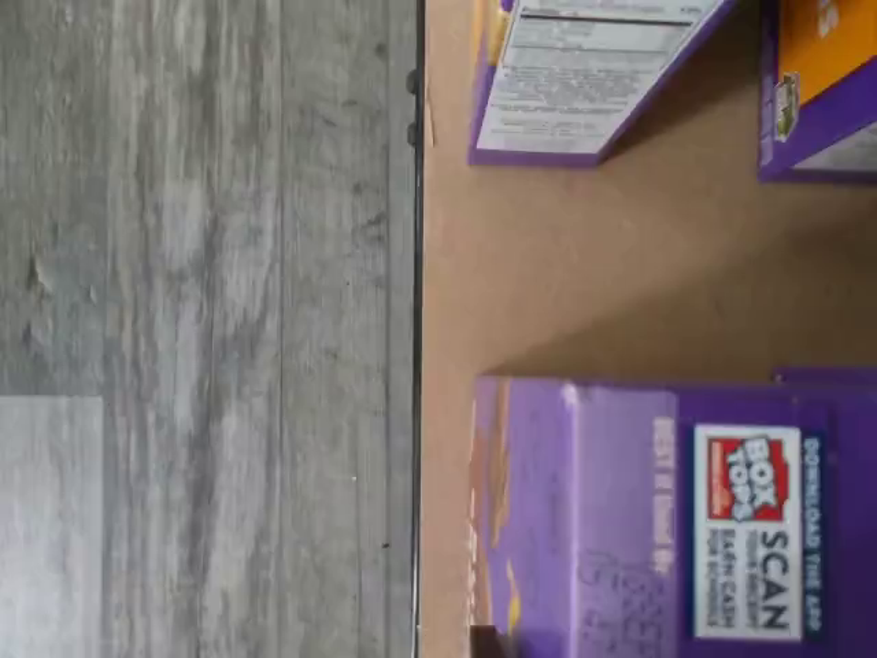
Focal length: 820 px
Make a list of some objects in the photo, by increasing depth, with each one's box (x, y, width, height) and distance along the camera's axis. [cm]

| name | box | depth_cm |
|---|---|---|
| purple cardboard box | [469, 378, 408, 280] | 10.3 |
| purple cardboard box | [469, 0, 267, 166] | 21.4 |
| purple cardboard box | [759, 0, 118, 182] | 25.6 |

